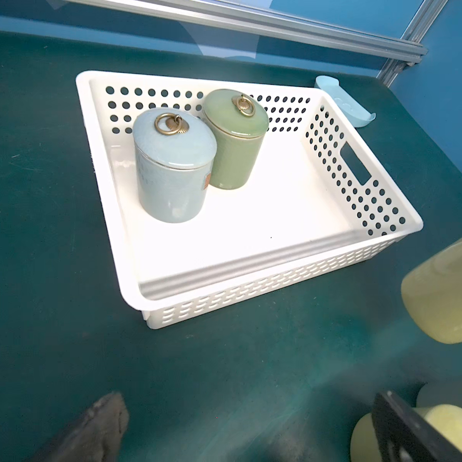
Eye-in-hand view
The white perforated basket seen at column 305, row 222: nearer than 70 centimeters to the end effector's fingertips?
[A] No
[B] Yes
B
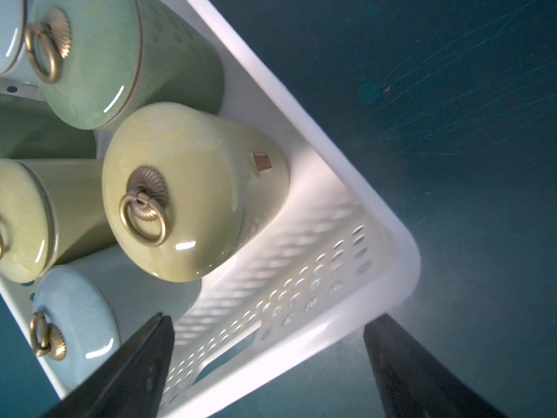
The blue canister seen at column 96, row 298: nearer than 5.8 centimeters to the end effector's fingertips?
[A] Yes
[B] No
B
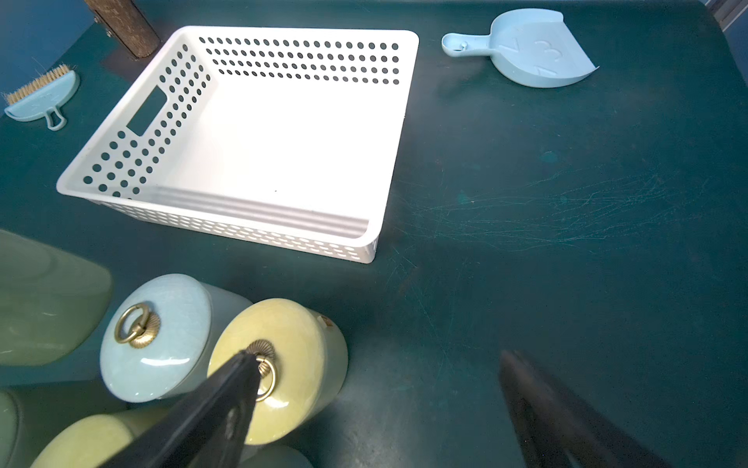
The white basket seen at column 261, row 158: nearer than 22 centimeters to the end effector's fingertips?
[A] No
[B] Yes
A
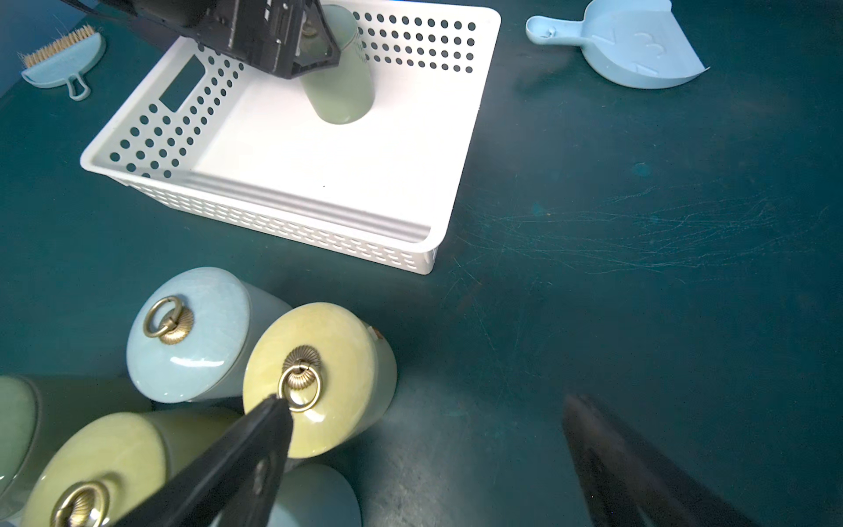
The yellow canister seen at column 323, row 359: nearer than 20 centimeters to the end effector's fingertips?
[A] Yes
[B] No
A
